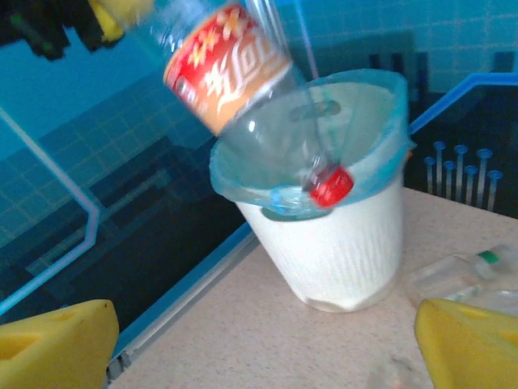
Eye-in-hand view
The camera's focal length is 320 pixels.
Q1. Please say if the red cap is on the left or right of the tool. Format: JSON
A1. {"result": "right"}

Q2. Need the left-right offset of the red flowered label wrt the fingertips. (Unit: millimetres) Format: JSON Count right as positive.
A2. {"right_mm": -19}

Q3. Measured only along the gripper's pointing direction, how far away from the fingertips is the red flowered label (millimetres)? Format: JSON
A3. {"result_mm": 115}

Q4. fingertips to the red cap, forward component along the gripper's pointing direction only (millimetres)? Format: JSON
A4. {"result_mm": 116}

